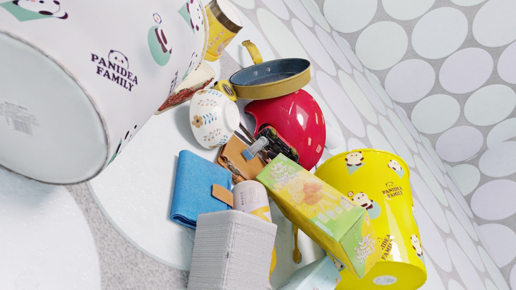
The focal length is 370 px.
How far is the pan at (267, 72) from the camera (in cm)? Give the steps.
Endpoints: (228, 79), (310, 78)
Real span ≈ 21.1 cm
Apparent span = √((310 - 228)² + (79 - 78)²) = 82 px
Depth = focal length · real span / apparent span = 370 · 21.1 / 82 = 95.2 cm
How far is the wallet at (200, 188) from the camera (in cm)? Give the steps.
Endpoints: (194, 153), (194, 229)
Real span ≈ 12.3 cm
Apparent span = 229 - 153 = 76 px
Depth = focal length · real span / apparent span = 370 · 12.3 / 76 = 59.9 cm
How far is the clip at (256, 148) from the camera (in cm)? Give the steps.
Endpoints: (244, 157), (266, 138)
Real span ≈ 5.7 cm
Apparent span = √((266 - 244)² + (157 - 138)²) = 29 px
Depth = focal length · real span / apparent span = 370 · 5.7 / 29 = 72.7 cm
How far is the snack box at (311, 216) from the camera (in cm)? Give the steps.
Endpoints: (267, 163), (380, 258)
Real span ≈ 26.3 cm
Apparent span = √((380 - 267)² + (258 - 163)²) = 148 px
Depth = focal length · real span / apparent span = 370 · 26.3 / 148 = 65.8 cm
